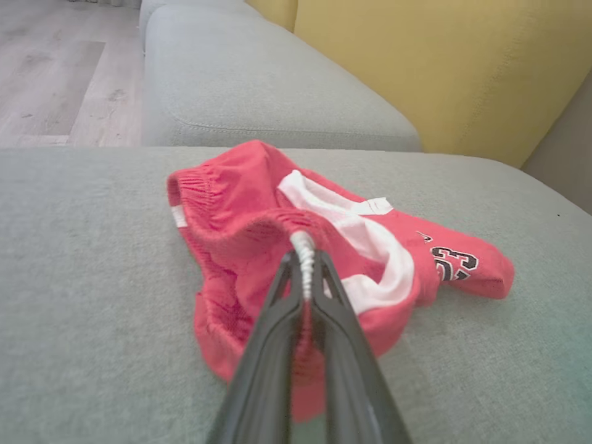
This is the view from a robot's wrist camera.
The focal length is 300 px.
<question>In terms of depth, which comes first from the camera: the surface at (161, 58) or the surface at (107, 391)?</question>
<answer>I'd say the surface at (107, 391).</answer>
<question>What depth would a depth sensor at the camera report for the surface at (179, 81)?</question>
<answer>It's about 57.6 cm away.</answer>
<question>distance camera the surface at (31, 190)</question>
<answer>The camera is 23.7 cm from the surface at (31, 190).</answer>
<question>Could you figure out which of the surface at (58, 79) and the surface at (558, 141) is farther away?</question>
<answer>Probably the surface at (58, 79).</answer>
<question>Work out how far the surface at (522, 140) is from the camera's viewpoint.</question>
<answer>Maybe 70.4 cm.</answer>
